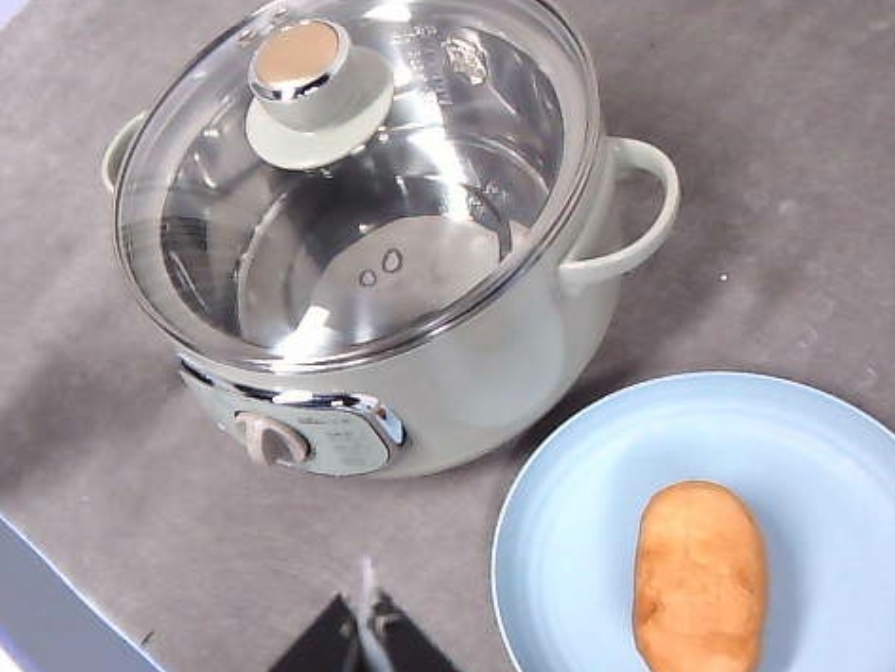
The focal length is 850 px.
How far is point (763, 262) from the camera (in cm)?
46.4
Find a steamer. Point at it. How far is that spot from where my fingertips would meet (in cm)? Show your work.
Where the fingertips would meet: at (362, 612), depth ≈ 13.4 cm
Steamer: at (500, 404), depth ≈ 40.3 cm
Forward = object depth - fingertip depth = 40.3 - 13.4 = 26.9 cm
Right of the fingertips ≈ 6.5 cm
Down from the fingertips ≈ -4.7 cm
Total distance = sqrt(forward^2 + right^2 + down^2) = sqrt(26.9^2 + 6.5^2 + (-4.7)^2) = 28.1 cm
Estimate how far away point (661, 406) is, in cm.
42.8
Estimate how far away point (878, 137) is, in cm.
47.5
